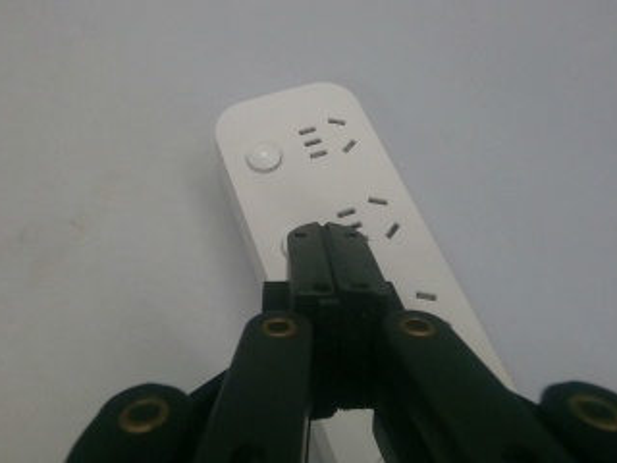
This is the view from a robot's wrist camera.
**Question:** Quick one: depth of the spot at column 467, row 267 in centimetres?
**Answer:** 20.1 centimetres

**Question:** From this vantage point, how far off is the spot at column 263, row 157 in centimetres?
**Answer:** 17.3 centimetres

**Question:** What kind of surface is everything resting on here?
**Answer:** A plain, pale grey surface

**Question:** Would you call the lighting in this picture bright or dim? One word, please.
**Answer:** Dim

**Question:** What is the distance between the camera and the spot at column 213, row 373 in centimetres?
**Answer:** 16.8 centimetres

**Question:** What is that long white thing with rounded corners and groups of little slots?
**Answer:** It is a white power strip with several sockets.

